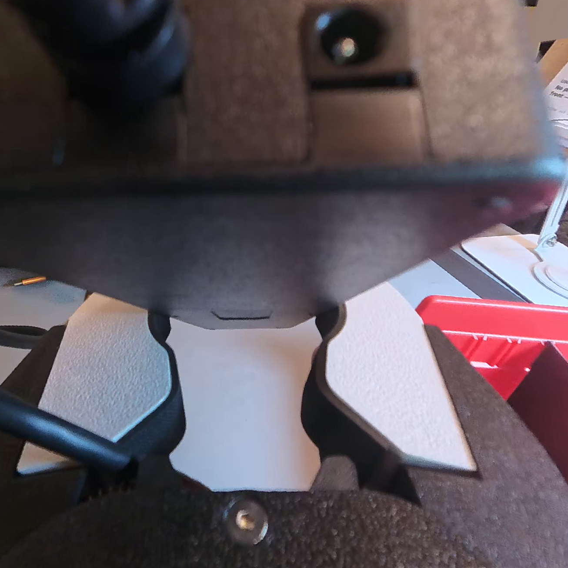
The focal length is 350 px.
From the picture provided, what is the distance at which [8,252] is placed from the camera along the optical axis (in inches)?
1.65

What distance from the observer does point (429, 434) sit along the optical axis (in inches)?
2.72

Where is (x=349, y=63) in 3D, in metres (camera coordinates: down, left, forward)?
(-0.023, -0.007, 0.037)

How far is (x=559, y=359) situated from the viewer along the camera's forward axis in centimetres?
24.5

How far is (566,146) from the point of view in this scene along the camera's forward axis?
401 mm

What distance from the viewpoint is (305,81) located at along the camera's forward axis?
0.04m

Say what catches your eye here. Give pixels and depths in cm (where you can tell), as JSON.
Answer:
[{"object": "stand", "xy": [526, 261], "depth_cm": 49.9}, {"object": "red bin", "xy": [552, 346], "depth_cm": 25.1}, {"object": "small orange plug", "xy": [30, 282]}]

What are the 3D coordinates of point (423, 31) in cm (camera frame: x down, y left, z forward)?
(-2.6, -1.4, 3.7)

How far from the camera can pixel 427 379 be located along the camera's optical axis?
0.263ft

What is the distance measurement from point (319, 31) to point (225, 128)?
1.5 centimetres

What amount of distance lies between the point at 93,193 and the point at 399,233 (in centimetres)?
3.6

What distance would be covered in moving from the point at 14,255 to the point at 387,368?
0.07 meters

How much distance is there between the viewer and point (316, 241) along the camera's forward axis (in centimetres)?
4.8

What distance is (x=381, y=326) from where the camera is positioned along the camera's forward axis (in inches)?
3.70
